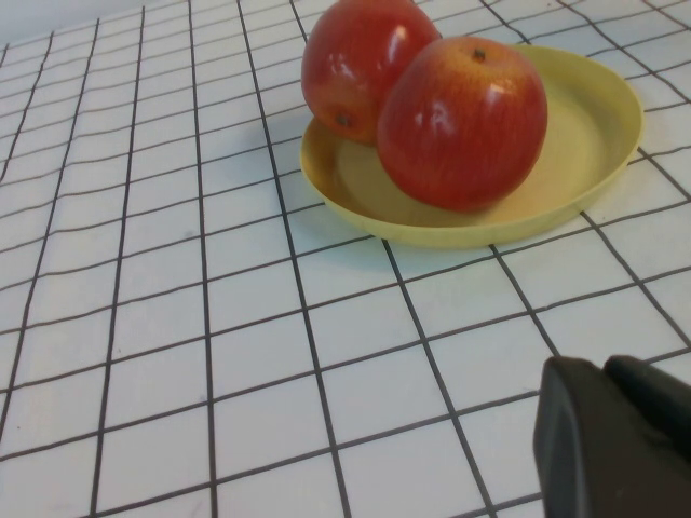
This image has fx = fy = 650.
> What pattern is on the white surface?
A grid of black lines
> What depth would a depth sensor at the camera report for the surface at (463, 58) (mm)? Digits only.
290
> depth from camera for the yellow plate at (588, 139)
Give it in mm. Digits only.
358
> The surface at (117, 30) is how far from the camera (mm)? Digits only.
630
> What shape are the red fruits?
Round
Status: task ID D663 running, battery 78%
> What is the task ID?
D663
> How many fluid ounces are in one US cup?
There are 8 US fluid ounces in one US cup.
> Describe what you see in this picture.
Two red apples sit in a shallow yellow dish on a white surface with black grid lines, and a dark gripper part shows at the bottom right.
